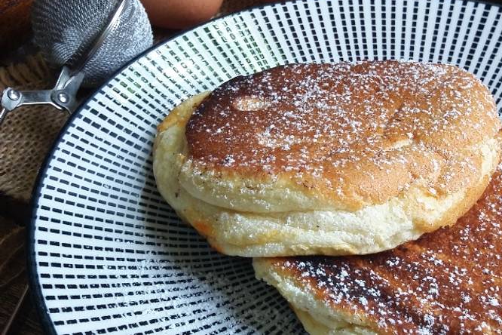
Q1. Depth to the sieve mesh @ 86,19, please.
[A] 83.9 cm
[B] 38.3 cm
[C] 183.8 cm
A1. [B] 38.3 cm

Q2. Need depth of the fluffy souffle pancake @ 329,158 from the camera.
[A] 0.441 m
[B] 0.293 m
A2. [B] 0.293 m

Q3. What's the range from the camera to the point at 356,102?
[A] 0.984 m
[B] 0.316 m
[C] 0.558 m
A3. [B] 0.316 m

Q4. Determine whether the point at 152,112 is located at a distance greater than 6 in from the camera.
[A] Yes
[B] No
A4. [A] Yes

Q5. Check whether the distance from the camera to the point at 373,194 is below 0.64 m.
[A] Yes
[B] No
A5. [A] Yes

